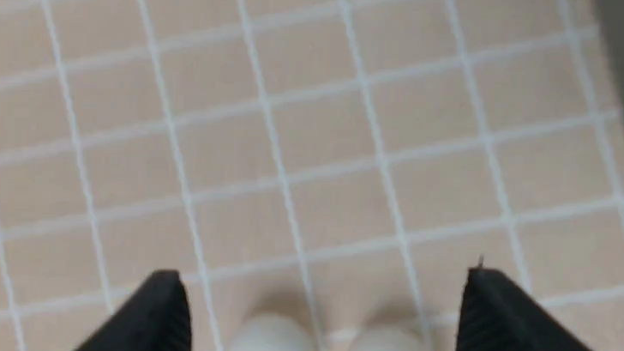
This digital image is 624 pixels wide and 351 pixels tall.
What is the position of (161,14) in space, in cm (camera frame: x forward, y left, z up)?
(37.8, 7.4, 8.0)

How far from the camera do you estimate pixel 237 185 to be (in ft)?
1.206

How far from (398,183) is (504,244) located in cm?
5.4

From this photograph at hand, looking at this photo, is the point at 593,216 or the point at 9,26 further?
the point at 9,26

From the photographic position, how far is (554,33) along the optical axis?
351 millimetres

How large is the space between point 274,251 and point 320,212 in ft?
0.092

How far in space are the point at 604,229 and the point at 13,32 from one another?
0.981 feet

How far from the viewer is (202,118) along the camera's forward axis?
14.64 inches

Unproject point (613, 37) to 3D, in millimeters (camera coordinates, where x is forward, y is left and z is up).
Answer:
(256, -100, 46)

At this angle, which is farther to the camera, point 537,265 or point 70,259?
point 70,259

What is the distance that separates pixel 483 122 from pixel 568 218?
0.056m

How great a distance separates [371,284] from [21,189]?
0.178 m

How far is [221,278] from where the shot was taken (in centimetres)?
36.7

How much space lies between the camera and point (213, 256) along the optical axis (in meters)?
0.368

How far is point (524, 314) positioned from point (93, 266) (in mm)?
308

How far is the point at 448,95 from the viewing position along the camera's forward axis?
1.167 ft

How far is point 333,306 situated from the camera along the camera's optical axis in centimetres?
35.9

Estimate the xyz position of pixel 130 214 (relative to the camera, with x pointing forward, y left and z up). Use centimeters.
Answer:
(37.5, 8.8, -1.9)

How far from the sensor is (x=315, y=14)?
1.205ft

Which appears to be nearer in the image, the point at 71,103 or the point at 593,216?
the point at 593,216

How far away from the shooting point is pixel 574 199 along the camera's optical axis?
1.132 feet
